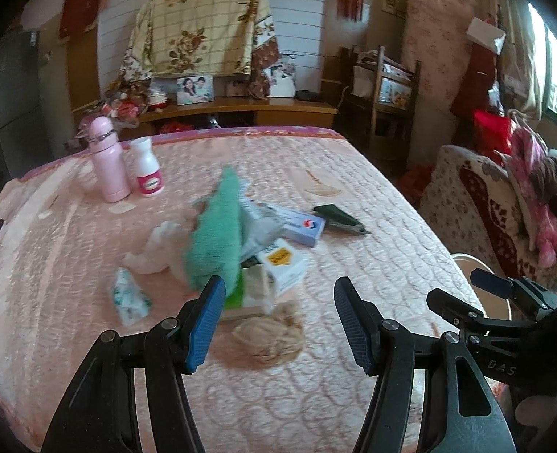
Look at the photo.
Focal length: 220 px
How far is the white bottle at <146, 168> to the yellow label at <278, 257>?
About 289 mm, straight-line.
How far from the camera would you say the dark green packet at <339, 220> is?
Estimated at 315 mm.
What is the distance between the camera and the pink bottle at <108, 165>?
I'd say 309 mm.
